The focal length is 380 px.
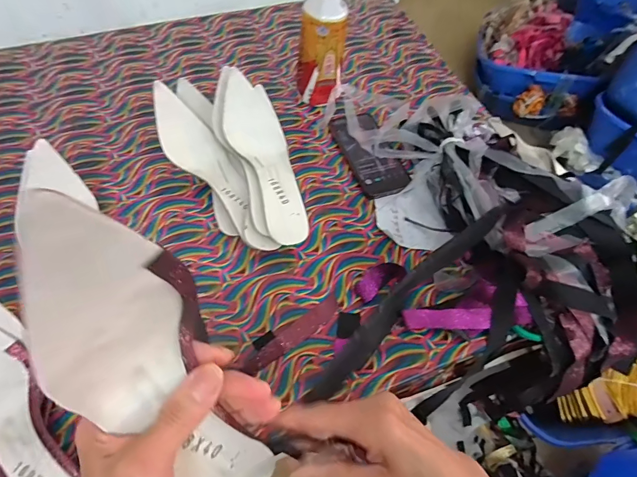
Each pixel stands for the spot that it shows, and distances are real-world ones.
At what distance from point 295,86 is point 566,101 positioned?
1432 millimetres

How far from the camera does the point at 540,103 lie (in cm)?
164.0

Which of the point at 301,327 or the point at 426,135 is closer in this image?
the point at 301,327

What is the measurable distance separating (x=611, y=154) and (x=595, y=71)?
497mm

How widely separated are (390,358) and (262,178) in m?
0.278

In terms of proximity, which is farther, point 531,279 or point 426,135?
point 426,135

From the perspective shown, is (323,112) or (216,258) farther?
(323,112)

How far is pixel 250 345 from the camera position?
1.395 feet

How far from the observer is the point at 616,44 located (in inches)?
54.30

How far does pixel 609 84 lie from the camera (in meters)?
1.460

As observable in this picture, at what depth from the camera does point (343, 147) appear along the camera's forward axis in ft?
1.950

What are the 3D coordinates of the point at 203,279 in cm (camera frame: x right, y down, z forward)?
(-14.2, 5.2, 45.8)

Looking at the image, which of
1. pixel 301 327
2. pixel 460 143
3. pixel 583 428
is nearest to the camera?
pixel 301 327

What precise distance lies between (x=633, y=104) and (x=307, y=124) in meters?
1.399

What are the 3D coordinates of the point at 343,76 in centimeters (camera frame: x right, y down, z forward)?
(4.5, -29.9, 71.8)

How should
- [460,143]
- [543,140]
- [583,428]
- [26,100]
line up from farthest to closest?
[543,140] → [583,428] → [26,100] → [460,143]

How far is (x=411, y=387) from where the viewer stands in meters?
0.486

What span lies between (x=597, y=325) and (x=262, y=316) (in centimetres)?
38.4

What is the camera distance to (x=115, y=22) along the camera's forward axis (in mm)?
738

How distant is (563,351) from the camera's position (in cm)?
44.8

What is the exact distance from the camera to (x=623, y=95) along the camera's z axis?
1.424 meters

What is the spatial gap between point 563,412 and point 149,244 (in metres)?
1.204

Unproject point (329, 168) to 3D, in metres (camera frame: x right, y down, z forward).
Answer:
(0.016, -0.104, 0.581)
